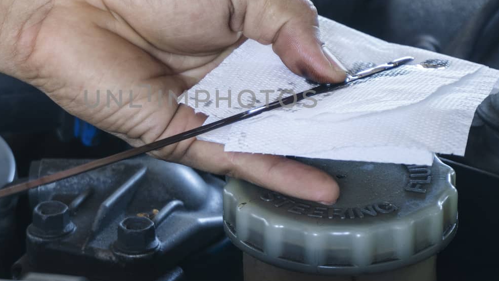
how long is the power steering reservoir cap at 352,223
about 3.7 in
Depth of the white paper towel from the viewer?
about 21.5 in
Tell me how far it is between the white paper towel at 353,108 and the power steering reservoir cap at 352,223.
about 2.8 in
